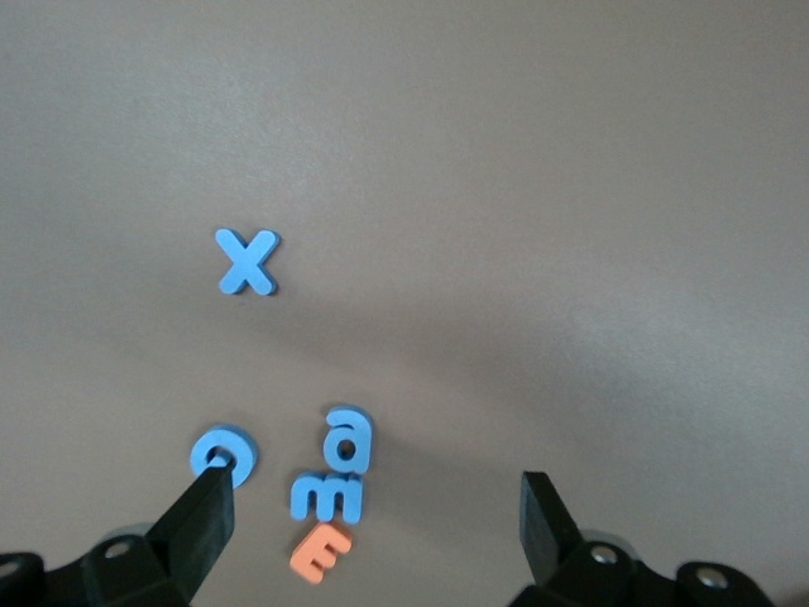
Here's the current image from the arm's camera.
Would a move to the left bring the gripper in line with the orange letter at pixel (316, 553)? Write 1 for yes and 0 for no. 1
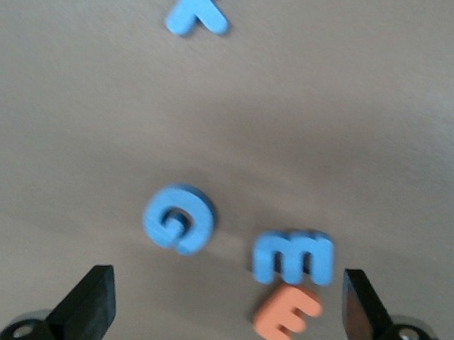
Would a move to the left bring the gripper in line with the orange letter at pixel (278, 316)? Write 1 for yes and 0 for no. 0
